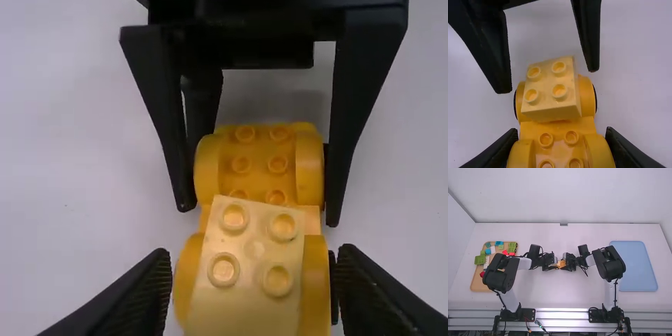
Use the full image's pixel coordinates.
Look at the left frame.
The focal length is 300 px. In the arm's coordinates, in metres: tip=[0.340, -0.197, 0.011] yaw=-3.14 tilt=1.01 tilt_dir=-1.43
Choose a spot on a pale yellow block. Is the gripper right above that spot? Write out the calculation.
Pale yellow block: pixel (249, 263)
Where the gripper would land: (254, 263)
Gap right in the picture ≈ -0.001 m
Gap up in the picture ≈ -0.001 m
Picture right, in the arm's axes = (cos(yaw), sin(yaw)) = (cos(-3.14), sin(-3.14)) = (-1.000, -0.002)
Picture up, in the arm's axes = (-sin(yaw), cos(yaw)) = (0.002, -1.000)
Move = gap right × picture right + gap up × picture up = -0.001 × (-1.000, -0.002) + (-0.001) × (0.002, -1.000) = (0.001, 0.001) m
Target = tip + move = (0.340, -0.197) + (0.001, 0.001) = (0.341, -0.196) m
Distance to move = √(0.001² + 0.001²) = 0.001 m
Lined up (within 0.02 m)? 0.001 < 0.02, so yes
